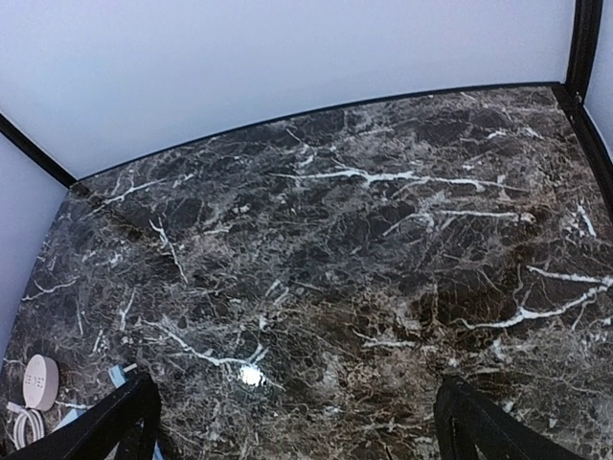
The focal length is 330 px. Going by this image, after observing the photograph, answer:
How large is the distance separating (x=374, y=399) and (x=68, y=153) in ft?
2.902

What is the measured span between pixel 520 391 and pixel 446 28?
434 millimetres

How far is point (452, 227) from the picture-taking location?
1.033 ft

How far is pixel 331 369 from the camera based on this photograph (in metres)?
0.291

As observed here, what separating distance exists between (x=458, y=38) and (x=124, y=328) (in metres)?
0.627

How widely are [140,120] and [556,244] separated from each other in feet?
2.315

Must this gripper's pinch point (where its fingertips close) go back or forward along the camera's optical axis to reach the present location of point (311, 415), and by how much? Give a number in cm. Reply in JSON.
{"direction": "forward", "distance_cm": 18.0}

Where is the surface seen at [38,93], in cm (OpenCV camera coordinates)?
(-57.2, -30.4, 52.6)

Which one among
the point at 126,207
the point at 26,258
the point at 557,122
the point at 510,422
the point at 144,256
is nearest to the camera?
the point at 510,422

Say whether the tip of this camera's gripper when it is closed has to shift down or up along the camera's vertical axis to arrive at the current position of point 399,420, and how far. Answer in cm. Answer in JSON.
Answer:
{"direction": "down", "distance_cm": 11.2}

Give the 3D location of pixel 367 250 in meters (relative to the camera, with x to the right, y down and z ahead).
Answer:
(0.073, 0.021, 0.341)

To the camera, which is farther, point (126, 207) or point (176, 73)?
point (126, 207)

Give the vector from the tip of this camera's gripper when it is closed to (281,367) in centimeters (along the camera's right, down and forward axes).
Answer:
(-1.7, 8.5, 21.7)

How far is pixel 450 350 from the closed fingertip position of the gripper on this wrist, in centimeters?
21.9

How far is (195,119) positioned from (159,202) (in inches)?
6.80

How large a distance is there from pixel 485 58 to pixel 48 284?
3.033 ft

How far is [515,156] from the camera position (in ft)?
1.056

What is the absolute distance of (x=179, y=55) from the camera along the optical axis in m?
0.451

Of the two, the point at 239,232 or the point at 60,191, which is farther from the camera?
the point at 60,191

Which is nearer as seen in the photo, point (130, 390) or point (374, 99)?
point (130, 390)

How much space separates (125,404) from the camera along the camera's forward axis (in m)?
0.072

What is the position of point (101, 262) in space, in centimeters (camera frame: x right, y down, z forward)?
(-35.7, 5.7, 52.3)

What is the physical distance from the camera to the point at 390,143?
0.403 meters

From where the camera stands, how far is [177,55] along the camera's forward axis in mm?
452

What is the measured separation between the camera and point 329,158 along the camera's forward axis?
1.408ft

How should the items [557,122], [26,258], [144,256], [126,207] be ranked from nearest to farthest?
[557,122] → [144,256] → [126,207] → [26,258]

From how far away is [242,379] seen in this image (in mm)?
318
